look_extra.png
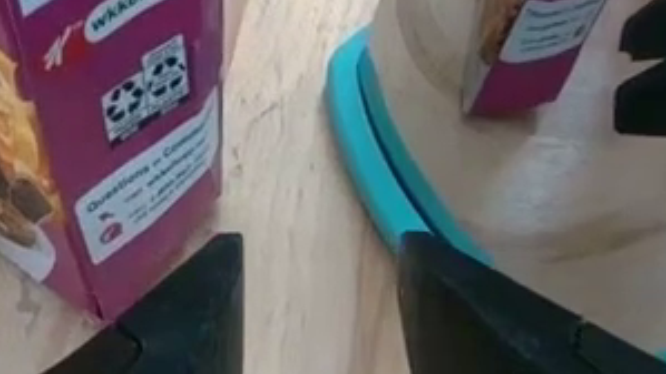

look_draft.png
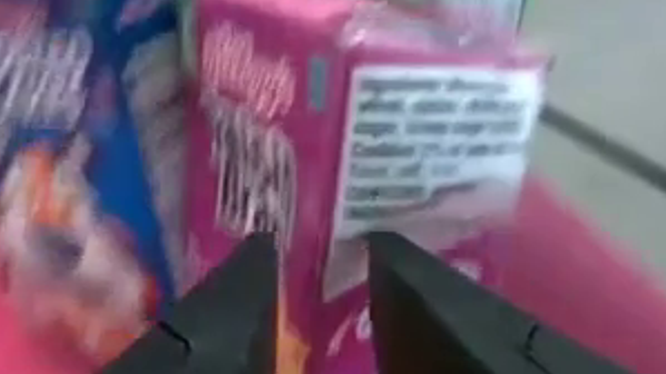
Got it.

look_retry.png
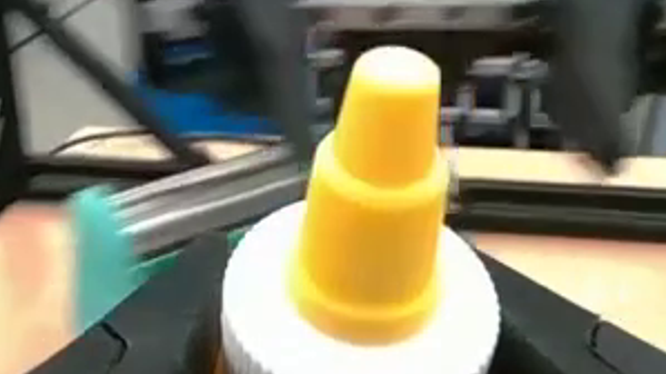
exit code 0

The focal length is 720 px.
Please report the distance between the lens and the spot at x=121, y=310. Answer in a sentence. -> Measured from the camera, the spot at x=121, y=310 is 76 millimeters away.
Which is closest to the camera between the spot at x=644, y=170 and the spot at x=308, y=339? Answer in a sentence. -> Comparing the spot at x=644, y=170 and the spot at x=308, y=339, the smaller distance from the camera belongs to the spot at x=308, y=339.
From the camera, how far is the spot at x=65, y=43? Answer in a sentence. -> Relative to the camera, the spot at x=65, y=43 sits at a depth of 622 millimeters.
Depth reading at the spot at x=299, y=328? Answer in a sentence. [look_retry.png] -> The camera is separated from the spot at x=299, y=328 by 71 millimeters.
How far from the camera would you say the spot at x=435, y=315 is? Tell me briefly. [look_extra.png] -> The depth of the spot at x=435, y=315 is 92 millimeters.
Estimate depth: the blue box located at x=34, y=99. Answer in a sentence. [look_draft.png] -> Looking through the camera, the blue box located at x=34, y=99 is about 154 millimeters away.
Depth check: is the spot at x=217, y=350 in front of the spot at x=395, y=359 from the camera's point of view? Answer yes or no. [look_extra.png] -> yes
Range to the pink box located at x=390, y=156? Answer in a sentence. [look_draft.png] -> From the lens, the pink box located at x=390, y=156 is about 111 millimeters away.
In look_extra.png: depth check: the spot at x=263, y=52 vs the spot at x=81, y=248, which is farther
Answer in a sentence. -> Comparing how far the spot at x=263, y=52 and the spot at x=81, y=248 are from the camera, the farther is the spot at x=263, y=52.
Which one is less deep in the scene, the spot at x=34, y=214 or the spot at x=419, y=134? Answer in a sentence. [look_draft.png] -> Checking the spot at x=34, y=214 against the spot at x=419, y=134, the one with less depth is the spot at x=419, y=134.
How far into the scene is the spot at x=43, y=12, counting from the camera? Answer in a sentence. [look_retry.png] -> In camera coordinates, the spot at x=43, y=12 has a depth of 610 millimeters.
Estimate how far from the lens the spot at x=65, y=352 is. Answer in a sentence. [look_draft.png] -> The range from the camera to the spot at x=65, y=352 is 217 millimeters.
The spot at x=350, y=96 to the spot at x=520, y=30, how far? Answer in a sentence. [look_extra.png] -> As the crow flies, the spot at x=350, y=96 to the spot at x=520, y=30 is 61 millimeters.
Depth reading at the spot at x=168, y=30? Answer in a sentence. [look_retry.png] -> Measured from the camera, the spot at x=168, y=30 is 224 millimeters away.
